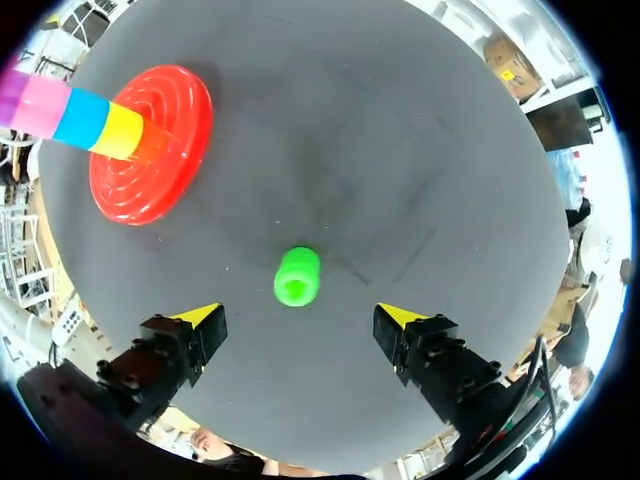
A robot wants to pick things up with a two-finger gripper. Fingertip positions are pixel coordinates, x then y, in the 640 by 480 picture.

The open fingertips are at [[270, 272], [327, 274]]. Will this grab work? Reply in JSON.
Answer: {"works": true}

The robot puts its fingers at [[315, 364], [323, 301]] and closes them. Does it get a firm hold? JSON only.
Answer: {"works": false, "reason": "misses"}

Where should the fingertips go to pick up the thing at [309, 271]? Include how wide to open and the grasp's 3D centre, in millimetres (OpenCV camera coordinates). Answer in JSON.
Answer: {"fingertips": [[265, 265], [332, 275]], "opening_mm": 46, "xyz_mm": [-6, 25, 143]}

